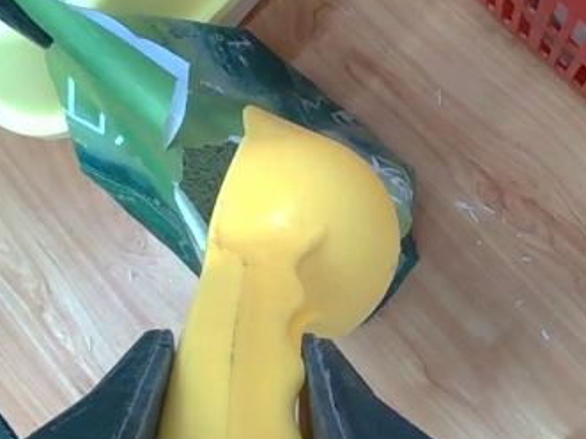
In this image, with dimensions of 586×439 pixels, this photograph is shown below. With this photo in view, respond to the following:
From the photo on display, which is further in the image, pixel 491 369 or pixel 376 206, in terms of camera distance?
pixel 491 369

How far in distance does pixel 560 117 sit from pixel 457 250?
0.110 m

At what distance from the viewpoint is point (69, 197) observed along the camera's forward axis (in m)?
0.559

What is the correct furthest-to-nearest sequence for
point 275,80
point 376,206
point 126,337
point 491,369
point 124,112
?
point 126,337, point 491,369, point 275,80, point 124,112, point 376,206

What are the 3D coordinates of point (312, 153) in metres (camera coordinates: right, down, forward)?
(0.004, -0.017, 0.195)

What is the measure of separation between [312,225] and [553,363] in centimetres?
36.2

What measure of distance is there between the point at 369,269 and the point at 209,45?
236 mm

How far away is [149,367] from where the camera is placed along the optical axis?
12.0 centimetres

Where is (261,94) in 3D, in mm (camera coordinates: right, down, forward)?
(-17, -63, 389)

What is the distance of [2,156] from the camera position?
57.3 centimetres

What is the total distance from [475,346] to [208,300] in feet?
1.270

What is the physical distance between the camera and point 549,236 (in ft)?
1.661

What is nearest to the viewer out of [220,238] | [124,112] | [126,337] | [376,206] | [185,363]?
[185,363]

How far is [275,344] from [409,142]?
1.354 feet

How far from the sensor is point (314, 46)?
0.551 metres

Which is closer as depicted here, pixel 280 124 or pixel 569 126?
pixel 280 124

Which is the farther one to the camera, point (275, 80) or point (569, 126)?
point (569, 126)

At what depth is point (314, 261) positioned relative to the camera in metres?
0.178

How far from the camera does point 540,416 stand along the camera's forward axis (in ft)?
1.600

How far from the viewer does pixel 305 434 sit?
113mm

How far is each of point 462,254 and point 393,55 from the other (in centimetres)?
14.6

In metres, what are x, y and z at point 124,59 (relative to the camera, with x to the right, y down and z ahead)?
(-0.056, -0.053, 0.250)

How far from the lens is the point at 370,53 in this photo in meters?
0.544
